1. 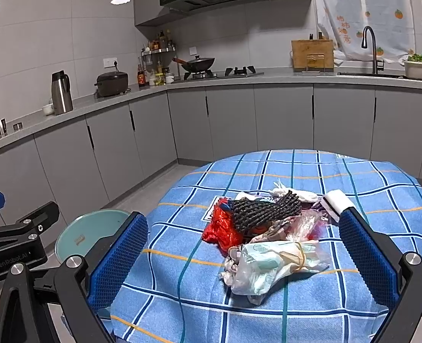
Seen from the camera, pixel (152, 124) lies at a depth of 1.9 meters.
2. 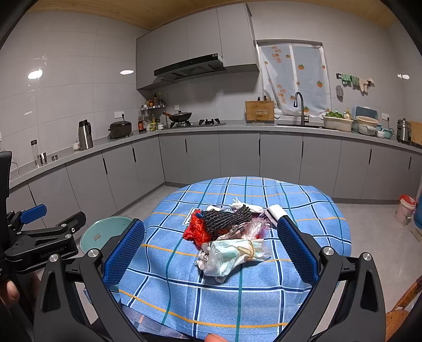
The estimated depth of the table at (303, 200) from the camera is 0.5 meters.
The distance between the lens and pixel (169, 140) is 1.9 meters.
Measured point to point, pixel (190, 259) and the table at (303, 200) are 0.4 meters apart.
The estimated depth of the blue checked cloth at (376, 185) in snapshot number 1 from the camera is 0.4 meters.
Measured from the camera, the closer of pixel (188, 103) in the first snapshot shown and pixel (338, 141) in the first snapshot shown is pixel (338, 141) in the first snapshot shown.
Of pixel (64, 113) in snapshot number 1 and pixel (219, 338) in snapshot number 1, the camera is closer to pixel (219, 338) in snapshot number 1.
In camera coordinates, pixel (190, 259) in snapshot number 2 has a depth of 0.3 meters.
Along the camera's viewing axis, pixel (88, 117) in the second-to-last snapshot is 1.4 meters out.
